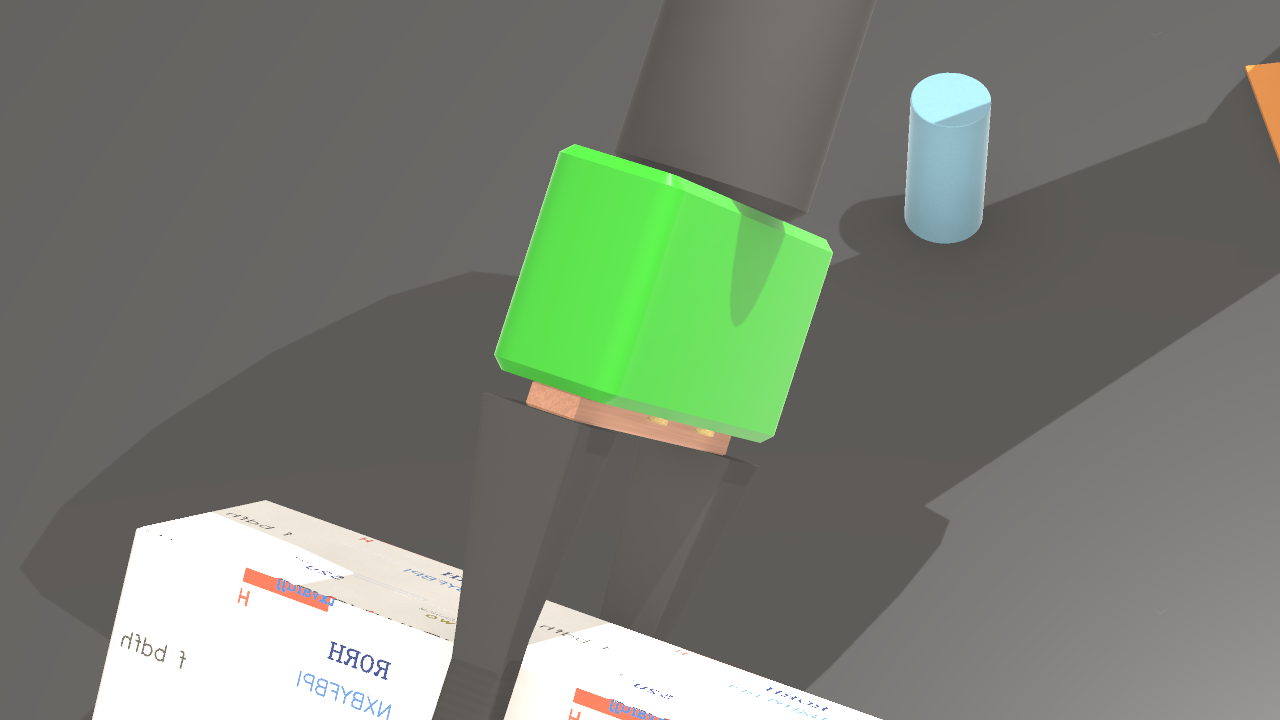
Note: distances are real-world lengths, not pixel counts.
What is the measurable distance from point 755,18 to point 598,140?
1.312 feet

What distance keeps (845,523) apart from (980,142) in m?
0.140

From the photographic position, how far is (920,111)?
4.092 feet

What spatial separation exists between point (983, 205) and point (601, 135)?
0.133 m

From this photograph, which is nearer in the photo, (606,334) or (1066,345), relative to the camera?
(606,334)

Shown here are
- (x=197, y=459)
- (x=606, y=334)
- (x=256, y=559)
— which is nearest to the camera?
(x=606, y=334)

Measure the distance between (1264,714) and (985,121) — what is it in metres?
0.220

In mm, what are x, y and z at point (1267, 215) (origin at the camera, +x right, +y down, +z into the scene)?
(208, -48, 1289)

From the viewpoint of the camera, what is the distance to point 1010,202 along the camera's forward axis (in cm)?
129.4

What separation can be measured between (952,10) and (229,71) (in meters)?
0.252

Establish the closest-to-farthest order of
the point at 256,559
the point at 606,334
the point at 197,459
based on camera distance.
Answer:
the point at 606,334, the point at 256,559, the point at 197,459

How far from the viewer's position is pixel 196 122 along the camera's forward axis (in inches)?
52.15

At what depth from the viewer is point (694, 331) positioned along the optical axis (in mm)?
917

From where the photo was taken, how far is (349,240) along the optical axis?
1.285 metres

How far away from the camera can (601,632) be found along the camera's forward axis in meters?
0.957

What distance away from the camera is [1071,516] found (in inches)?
47.22

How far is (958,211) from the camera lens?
127.1 centimetres

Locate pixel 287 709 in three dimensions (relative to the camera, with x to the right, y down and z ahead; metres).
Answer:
(-0.084, 0.084, 0.932)

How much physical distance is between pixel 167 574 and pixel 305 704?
4.8 centimetres

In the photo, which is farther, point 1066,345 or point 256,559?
point 1066,345

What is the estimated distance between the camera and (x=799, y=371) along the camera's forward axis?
124.2 centimetres

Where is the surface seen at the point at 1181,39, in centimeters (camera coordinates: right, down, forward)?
(18.8, -11.1, 134.8)
